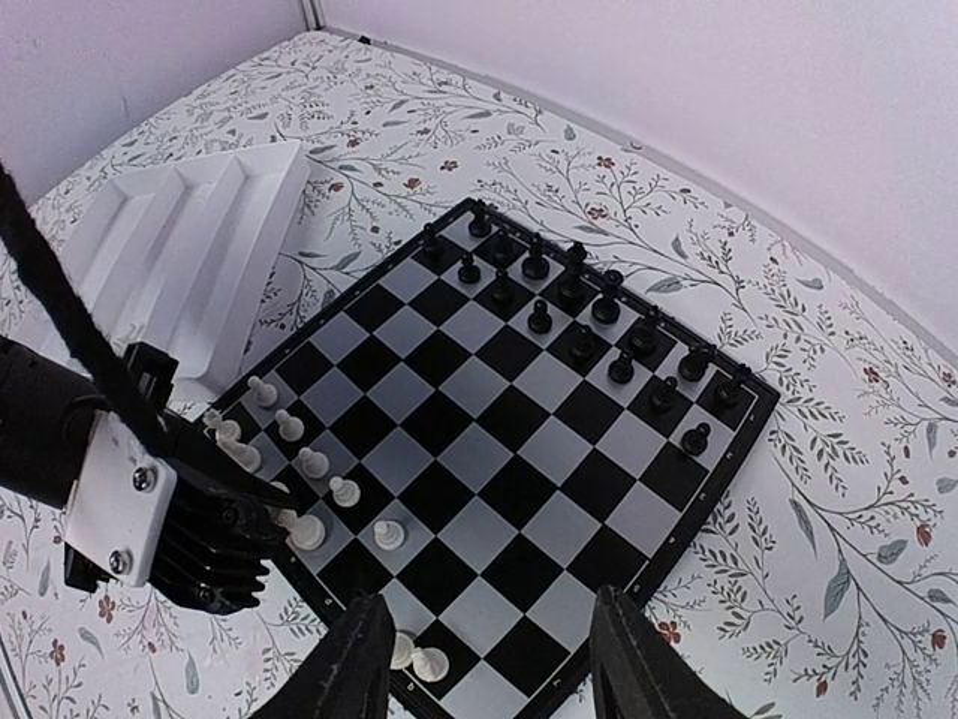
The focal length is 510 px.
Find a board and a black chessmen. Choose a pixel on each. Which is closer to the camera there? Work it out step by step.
Board: pixel (536, 486), depth ≈ 27.2 cm
Black chessmen: pixel (606, 310), depth ≈ 32.3 cm
Comparison: 27.2 < 32.3
Closer: board
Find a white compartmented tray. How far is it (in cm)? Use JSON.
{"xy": [138, 265], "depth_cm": 41.3}
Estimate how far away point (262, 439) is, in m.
0.296
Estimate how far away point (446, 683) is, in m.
0.218
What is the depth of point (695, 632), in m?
0.235
